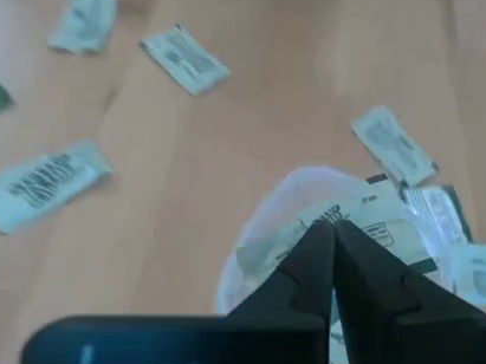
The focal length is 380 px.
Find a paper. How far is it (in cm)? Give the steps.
Pixel: (396, 150)
Edge pixels: (366, 114), (422, 180)
Size in the image = sqrt((422 - 366)**2 + (180 - 114)**2) = 87 px
Real size ~ 6.0 cm
Depth = focal length * real size / size in the image = 380 * 6.0 / 87 = 26.2 cm
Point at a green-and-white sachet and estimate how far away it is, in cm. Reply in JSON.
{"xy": [86, 21], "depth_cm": 27.0}
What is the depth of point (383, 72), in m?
0.29
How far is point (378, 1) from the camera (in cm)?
33.8
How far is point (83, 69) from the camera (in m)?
0.25
